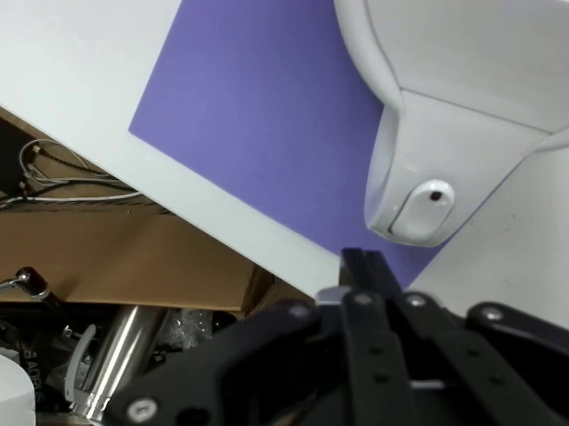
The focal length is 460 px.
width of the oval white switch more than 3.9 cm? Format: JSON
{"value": false}

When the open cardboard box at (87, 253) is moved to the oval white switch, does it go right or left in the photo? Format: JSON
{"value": "right"}

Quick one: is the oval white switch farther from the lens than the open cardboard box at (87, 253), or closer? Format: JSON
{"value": "closer"}

